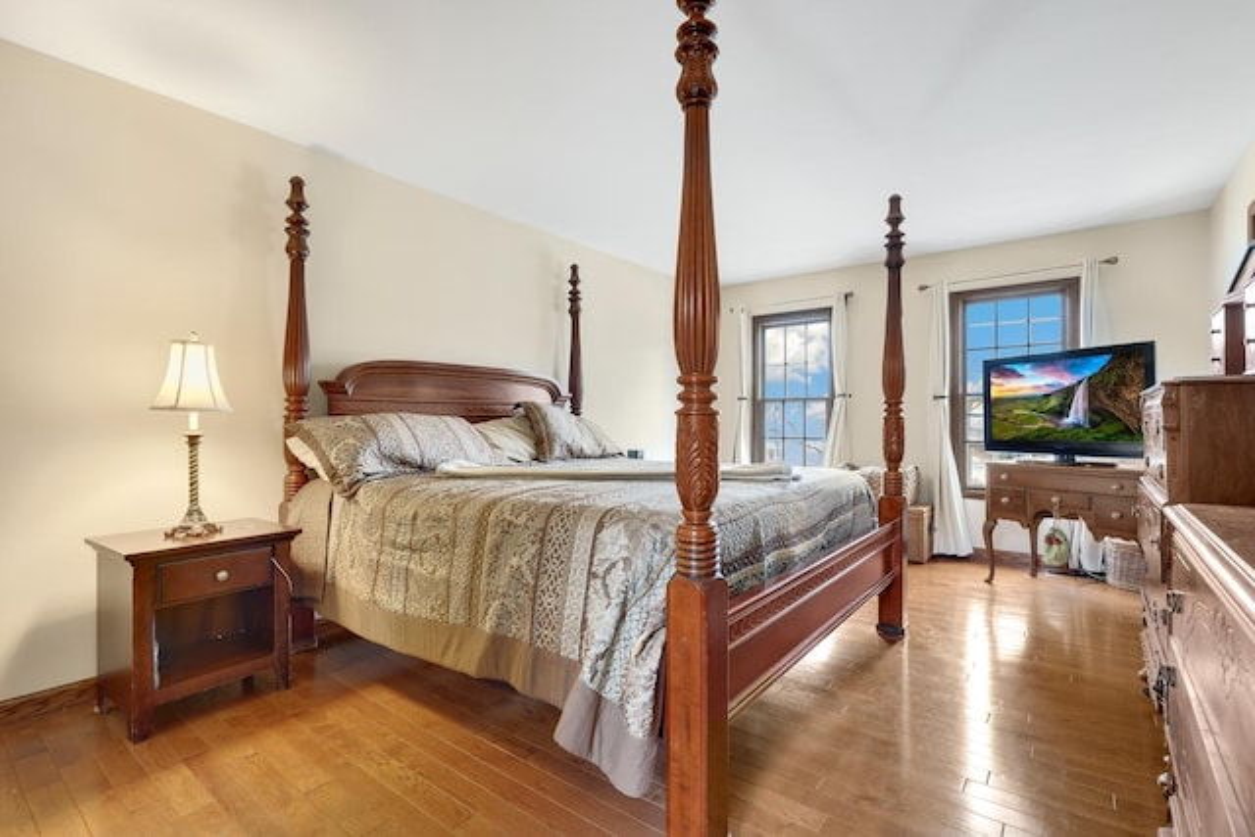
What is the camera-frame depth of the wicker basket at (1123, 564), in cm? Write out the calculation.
Edge pixels: (1124, 540), (1124, 590)
Real size across the view ≈ 32.5 cm
Apparent size = 590 − 540 = 50 px
Focal length ≈ 580 px
Depth = focal length × real size ÷ apparent size = 580 × 32.5 ÷ 50 = 377.0 cm
